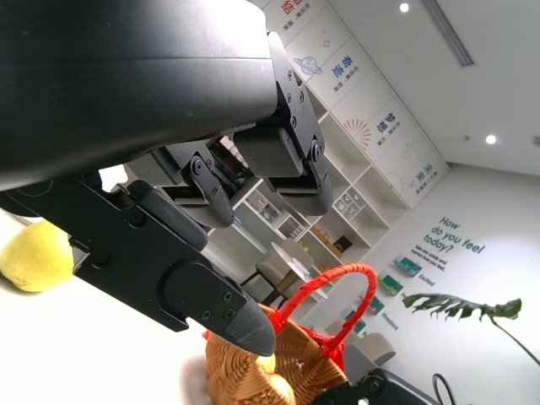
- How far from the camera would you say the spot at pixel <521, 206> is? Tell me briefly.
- The spot at pixel <521, 206> sits about 3.03 m away.
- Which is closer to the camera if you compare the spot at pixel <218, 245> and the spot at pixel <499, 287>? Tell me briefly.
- The spot at pixel <499, 287> is closer to the camera.
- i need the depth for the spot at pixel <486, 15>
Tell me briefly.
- The depth is 2.24 m.
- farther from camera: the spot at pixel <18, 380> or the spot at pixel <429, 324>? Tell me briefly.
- The spot at pixel <429, 324> is more distant.
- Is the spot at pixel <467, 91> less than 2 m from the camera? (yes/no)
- no
